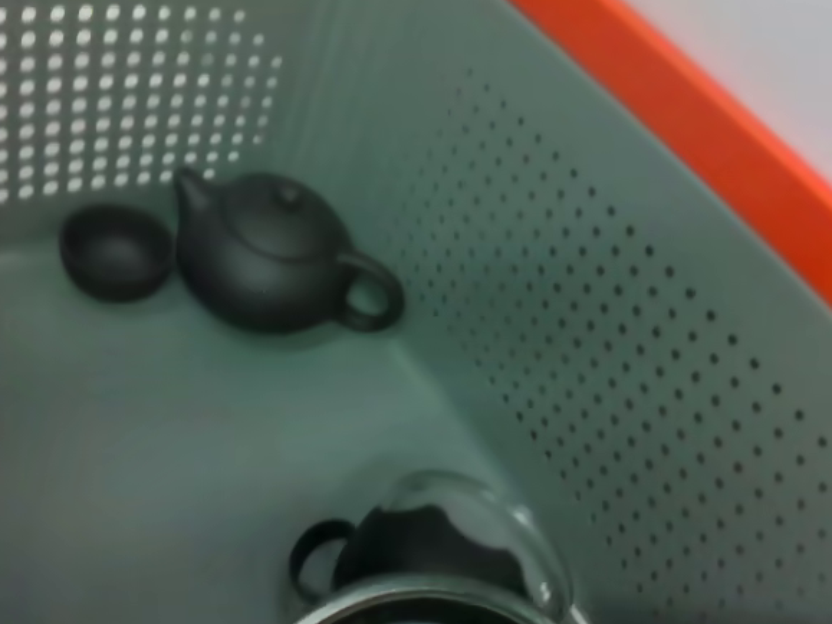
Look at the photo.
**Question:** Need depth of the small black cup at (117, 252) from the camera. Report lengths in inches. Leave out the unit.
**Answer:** 15.0

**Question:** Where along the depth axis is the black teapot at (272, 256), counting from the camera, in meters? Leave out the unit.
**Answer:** 0.372

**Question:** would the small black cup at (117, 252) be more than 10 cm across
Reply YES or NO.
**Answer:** NO

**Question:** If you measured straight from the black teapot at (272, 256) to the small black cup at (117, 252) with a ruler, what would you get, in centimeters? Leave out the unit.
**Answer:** 7.0

